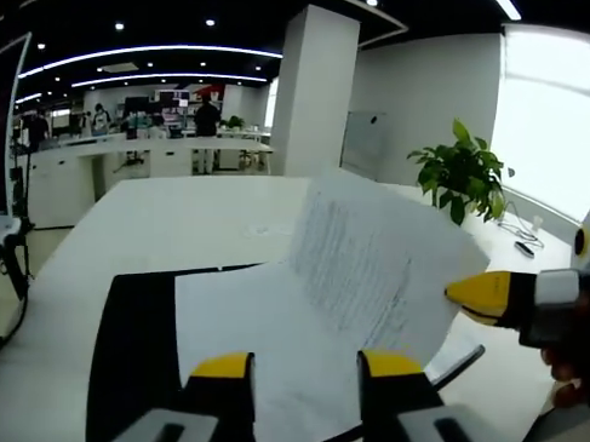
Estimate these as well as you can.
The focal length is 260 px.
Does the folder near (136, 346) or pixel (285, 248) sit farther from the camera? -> Pixel (285, 248).
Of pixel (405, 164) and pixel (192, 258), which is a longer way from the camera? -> Pixel (405, 164).
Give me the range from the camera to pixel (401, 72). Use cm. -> Around 280.6 centimeters.
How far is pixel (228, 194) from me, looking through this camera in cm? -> Around 80.9 centimeters.
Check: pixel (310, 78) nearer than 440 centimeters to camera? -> Yep.
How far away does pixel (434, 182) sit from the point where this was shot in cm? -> Around 78.6 centimeters.
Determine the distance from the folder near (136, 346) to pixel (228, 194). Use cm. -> Around 62.9 centimeters.
